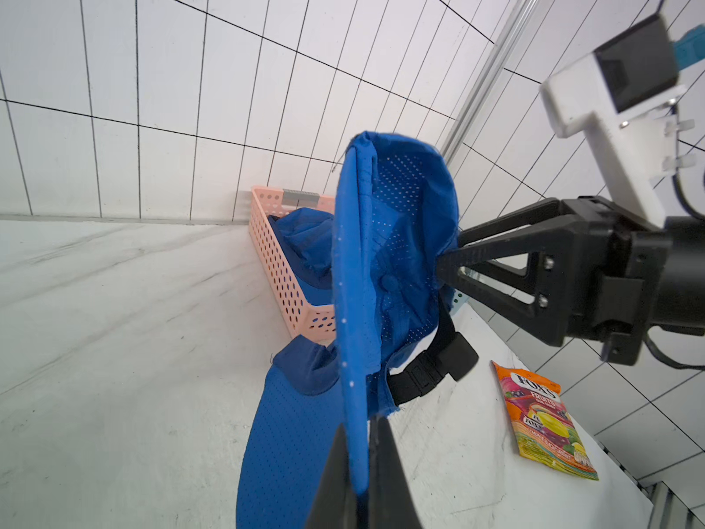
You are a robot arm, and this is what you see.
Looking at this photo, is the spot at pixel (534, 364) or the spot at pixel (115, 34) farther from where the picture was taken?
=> the spot at pixel (534, 364)
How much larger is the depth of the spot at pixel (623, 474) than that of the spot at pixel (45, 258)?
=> ~4.9 in
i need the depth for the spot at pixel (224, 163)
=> ~20.6 in
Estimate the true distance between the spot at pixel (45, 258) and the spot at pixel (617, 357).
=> ~21.6 in
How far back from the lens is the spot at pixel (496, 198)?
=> ~27.6 in
